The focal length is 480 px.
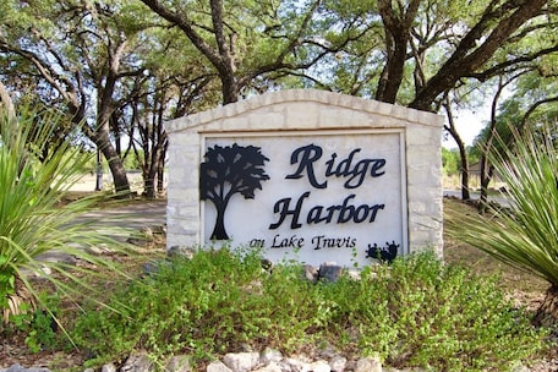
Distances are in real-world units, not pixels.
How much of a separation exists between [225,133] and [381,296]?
2413 mm

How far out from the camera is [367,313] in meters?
3.29

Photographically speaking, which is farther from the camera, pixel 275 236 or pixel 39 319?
pixel 275 236

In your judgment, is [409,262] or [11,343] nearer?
[11,343]

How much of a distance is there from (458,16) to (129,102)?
12213 mm

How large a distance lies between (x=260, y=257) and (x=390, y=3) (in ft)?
15.8

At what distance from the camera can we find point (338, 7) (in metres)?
12.1

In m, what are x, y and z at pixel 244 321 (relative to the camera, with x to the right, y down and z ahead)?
(-0.22, 0.86, 3.11)

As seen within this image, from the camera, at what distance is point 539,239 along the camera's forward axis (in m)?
3.30

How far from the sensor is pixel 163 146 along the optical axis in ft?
71.0

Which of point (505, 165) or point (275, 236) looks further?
point (275, 236)

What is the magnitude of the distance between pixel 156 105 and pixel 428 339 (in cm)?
1891

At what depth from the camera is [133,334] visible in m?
3.03

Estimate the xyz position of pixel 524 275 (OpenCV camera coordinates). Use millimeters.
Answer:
(2406, 881, 4692)

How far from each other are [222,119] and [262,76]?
10963 millimetres

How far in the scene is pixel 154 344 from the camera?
293 cm

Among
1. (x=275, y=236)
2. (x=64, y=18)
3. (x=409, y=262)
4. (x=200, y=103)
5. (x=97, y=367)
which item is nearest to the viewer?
(x=97, y=367)

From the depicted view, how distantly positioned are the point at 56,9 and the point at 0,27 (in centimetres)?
146

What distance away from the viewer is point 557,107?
19.7 meters

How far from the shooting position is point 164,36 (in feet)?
47.8

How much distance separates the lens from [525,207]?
3357mm

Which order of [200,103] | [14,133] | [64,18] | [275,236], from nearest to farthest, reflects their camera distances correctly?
[14,133], [275,236], [64,18], [200,103]

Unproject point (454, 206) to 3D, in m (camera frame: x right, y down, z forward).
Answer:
(4.48, 0.51, 12.22)
